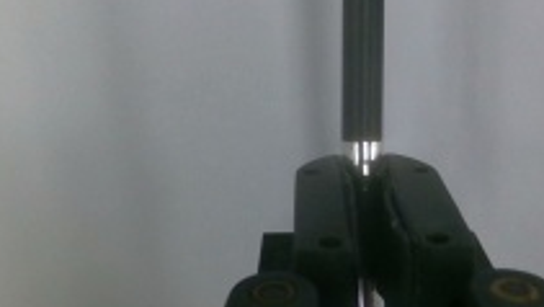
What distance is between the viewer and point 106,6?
0.156 m

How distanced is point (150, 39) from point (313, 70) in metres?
0.044

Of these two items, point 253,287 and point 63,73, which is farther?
point 63,73

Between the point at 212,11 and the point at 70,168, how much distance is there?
5.8 cm

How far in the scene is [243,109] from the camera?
151 millimetres

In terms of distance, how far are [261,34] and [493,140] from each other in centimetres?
6.7

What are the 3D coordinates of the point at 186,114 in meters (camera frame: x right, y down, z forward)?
(-0.022, -0.010, 0.153)

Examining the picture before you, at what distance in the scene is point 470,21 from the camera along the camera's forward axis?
14.3cm

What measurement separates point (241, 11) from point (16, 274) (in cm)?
9.5

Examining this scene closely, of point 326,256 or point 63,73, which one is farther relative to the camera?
point 63,73

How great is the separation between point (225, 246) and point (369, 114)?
0.076m

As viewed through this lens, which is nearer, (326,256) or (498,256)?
(326,256)

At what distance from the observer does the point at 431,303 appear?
72 millimetres

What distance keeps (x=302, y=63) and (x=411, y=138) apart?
0.035 m

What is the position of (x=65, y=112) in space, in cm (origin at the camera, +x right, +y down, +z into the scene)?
(-5.6, -1.1, 15.7)

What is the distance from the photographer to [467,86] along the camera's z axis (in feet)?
0.471

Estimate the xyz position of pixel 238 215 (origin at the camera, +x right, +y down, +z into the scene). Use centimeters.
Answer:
(-0.9, 1.7, 15.2)

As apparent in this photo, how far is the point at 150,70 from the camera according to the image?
0.154m

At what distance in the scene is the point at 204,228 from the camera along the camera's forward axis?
153mm

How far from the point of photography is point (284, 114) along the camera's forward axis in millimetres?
150

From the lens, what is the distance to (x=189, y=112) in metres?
0.153
